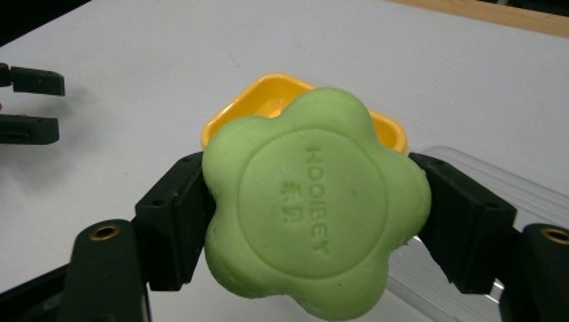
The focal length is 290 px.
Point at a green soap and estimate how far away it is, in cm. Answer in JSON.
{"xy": [322, 195], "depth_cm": 6.8}
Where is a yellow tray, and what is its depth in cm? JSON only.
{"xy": [266, 97], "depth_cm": 24.7}
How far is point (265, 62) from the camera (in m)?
0.314
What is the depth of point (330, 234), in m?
0.068
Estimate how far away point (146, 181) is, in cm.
24.0
